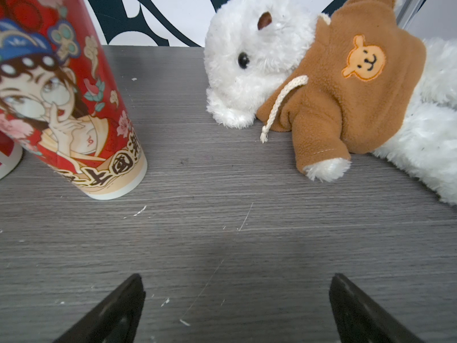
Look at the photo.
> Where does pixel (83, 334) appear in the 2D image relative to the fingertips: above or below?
Pixel (83, 334) appears below the fingertips in the 2D image.
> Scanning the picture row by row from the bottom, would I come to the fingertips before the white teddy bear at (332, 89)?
Yes.
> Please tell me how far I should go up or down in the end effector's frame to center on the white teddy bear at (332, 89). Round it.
Go 7 centimeters up.
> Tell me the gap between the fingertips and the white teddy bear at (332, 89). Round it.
Looks like 16 centimeters.
